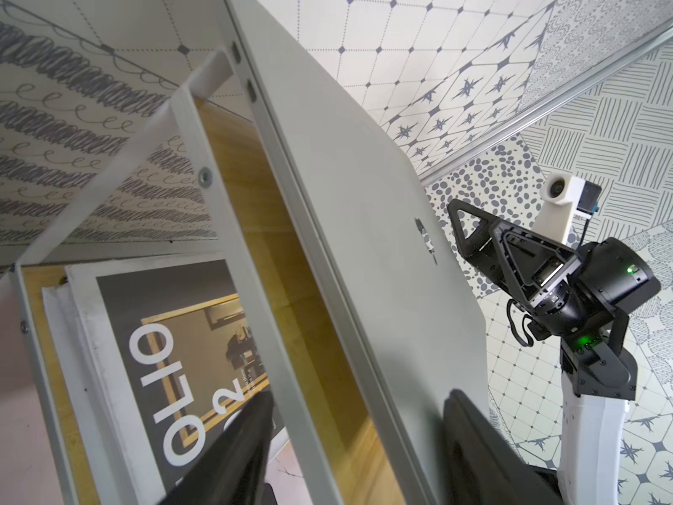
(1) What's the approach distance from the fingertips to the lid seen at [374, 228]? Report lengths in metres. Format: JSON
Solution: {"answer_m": 0.055}
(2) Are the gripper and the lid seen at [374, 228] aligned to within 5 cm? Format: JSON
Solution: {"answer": true}
